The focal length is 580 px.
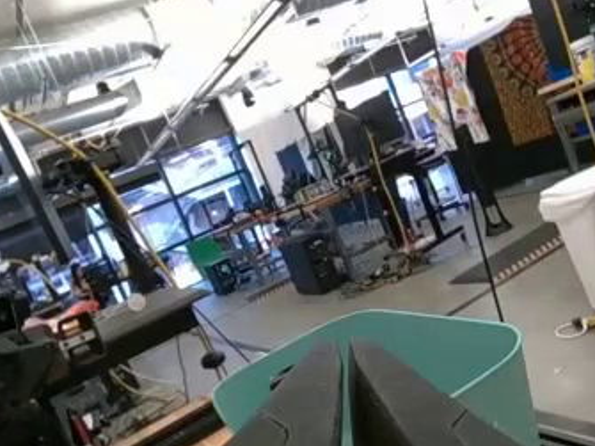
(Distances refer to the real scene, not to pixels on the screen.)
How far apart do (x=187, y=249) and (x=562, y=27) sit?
12.361 feet

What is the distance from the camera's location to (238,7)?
15.908 feet

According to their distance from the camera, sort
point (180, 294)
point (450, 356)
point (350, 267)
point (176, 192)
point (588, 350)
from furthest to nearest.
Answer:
point (176, 192) > point (350, 267) > point (588, 350) > point (180, 294) > point (450, 356)

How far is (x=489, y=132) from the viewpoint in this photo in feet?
15.643

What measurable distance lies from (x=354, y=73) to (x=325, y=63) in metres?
0.277

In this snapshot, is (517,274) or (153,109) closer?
(517,274)

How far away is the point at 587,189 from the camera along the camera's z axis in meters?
2.292

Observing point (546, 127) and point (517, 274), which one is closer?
point (517, 274)

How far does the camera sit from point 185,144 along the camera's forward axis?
17.812 ft

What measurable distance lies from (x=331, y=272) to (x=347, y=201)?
58.9cm

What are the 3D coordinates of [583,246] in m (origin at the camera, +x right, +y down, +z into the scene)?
(1.172, 0.097, 2.354)

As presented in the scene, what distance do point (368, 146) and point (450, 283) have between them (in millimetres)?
1334

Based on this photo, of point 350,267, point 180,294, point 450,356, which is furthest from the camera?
point 350,267

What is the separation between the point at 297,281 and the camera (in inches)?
194.99

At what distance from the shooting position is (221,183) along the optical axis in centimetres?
538.4

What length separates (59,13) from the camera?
3995 mm

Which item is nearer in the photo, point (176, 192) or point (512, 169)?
point (512, 169)

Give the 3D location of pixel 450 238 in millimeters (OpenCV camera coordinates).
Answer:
(1237, 135, 4676)

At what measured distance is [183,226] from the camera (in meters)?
5.327

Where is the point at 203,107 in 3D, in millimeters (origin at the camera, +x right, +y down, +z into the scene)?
(-881, -1070, 5450)

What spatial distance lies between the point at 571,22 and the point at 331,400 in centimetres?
277.5

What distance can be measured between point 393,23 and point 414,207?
182.0 centimetres

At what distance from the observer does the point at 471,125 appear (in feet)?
15.438
